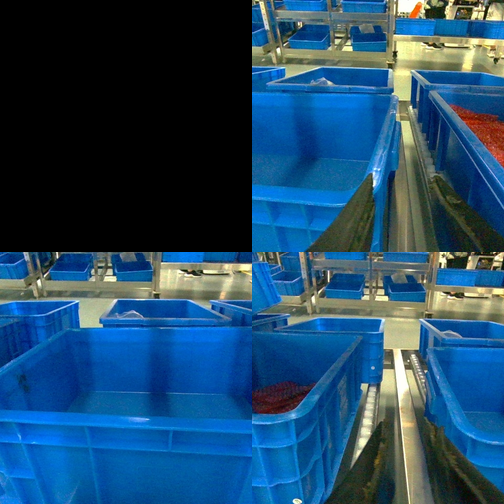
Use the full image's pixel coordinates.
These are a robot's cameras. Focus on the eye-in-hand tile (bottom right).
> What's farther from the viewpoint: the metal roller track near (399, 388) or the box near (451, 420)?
The metal roller track.
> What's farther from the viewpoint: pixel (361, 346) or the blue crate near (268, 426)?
Pixel (361, 346).
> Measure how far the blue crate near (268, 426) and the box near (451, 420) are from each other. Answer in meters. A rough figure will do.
Approximately 0.17 m.
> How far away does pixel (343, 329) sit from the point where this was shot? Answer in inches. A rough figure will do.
Approximately 40 in.
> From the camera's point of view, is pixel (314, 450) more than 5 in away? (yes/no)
Yes.
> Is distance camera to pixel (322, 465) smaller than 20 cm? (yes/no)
No.
